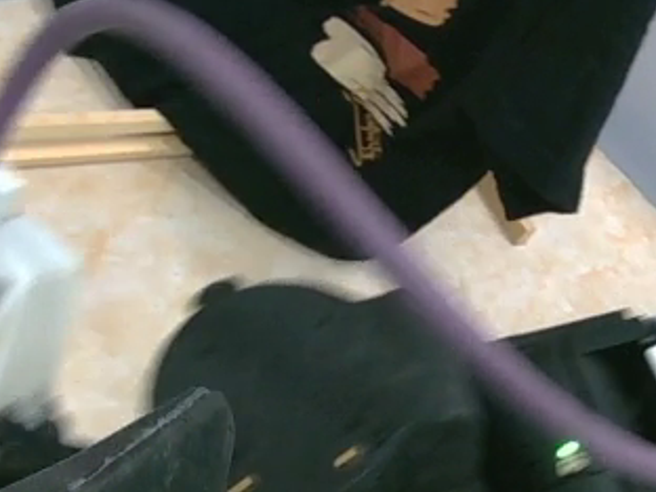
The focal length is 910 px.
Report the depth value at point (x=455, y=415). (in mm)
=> 190 mm
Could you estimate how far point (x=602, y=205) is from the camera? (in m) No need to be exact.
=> 0.88 m
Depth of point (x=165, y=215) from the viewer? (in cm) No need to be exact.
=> 70 cm
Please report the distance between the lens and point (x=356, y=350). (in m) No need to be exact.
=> 0.20 m
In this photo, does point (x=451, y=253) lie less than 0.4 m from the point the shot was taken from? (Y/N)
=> N
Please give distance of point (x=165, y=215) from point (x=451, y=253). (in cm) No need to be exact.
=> 24 cm
